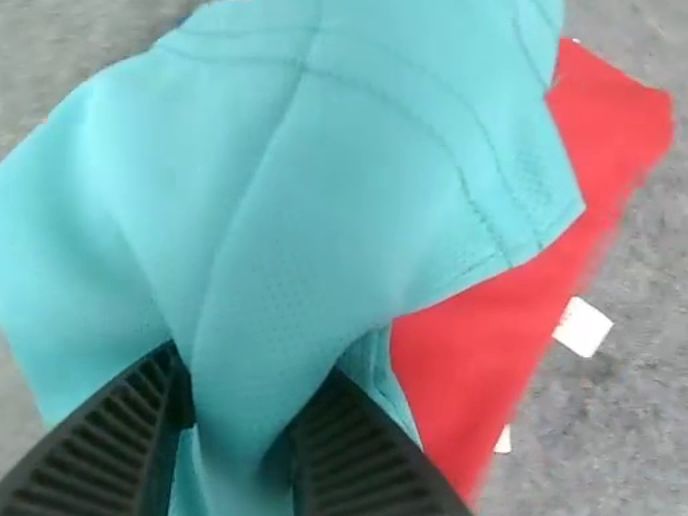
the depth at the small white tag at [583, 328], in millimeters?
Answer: 191 millimeters
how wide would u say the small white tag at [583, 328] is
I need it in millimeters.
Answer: 14 millimeters
